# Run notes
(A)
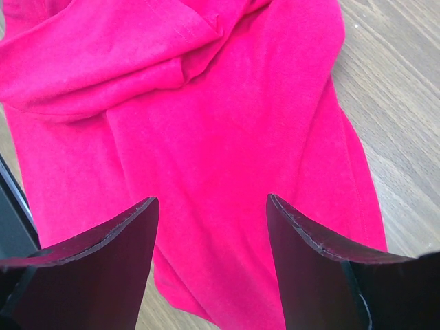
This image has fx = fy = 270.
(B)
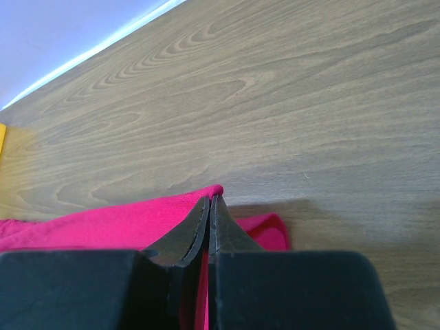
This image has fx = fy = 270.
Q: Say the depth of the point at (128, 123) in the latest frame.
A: 0.343 m
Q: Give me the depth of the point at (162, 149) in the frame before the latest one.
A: 0.259 m
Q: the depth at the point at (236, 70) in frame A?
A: 0.252 m
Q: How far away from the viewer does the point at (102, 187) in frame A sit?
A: 0.284 m
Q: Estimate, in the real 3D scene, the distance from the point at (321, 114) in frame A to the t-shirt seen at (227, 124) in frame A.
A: 0.084 m
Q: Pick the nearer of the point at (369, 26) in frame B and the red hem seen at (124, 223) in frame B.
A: The point at (369, 26) in frame B
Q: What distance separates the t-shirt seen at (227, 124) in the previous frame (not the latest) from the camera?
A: 0.254 m
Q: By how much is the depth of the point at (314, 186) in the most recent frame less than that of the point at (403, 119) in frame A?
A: 0.041 m
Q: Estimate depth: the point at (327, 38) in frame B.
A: 0.204 m
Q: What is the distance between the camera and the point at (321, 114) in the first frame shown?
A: 0.234 m
